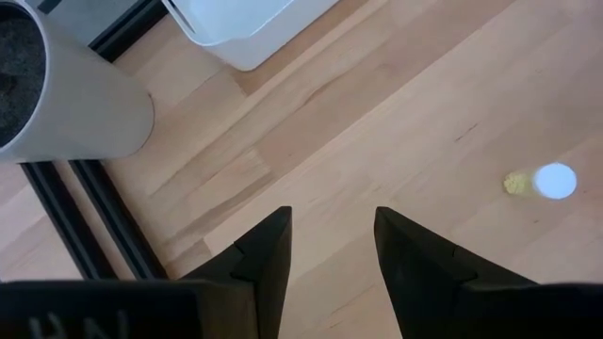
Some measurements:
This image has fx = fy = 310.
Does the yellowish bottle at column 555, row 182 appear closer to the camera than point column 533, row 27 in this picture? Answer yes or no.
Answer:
yes
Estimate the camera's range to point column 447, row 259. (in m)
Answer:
0.067
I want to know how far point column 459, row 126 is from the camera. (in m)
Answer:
0.296
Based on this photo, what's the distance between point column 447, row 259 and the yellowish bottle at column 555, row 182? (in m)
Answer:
0.221
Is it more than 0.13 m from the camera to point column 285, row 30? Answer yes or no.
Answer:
yes
